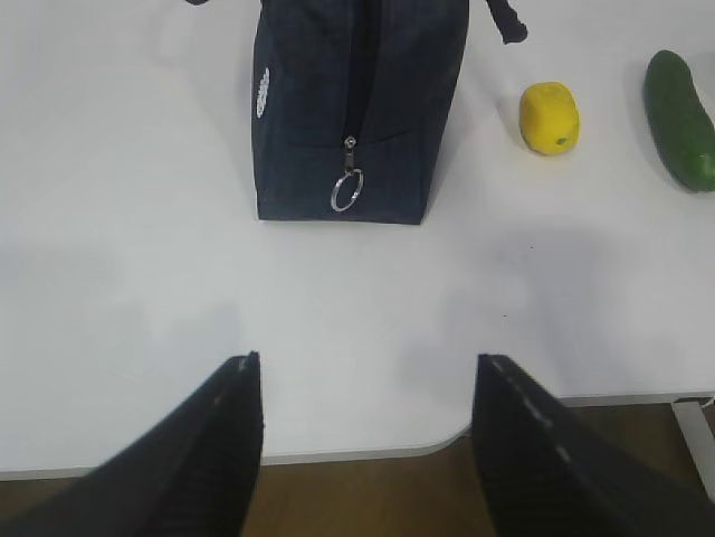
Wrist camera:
Sweeping left in the camera image, does the gripper travel away from or toward the lemon? -> away from
If the image were rotated by four quarter turns, would the lemon sit on the right or left? -> right
